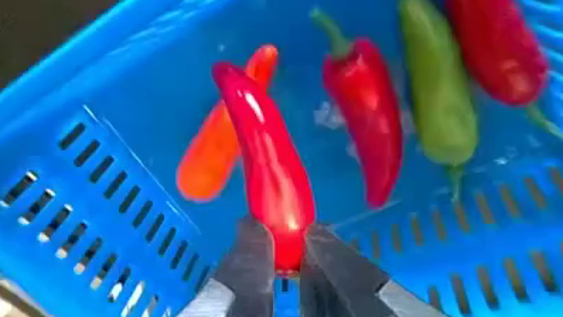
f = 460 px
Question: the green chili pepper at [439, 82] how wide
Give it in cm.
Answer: 1.5 cm

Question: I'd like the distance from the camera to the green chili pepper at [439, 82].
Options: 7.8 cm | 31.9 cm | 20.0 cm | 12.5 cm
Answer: 12.5 cm

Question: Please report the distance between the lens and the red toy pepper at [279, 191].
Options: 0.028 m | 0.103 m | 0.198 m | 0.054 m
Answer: 0.103 m

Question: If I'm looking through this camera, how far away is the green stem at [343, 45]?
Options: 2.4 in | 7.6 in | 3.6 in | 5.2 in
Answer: 5.2 in

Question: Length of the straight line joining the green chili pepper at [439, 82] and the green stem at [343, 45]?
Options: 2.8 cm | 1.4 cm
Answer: 2.8 cm

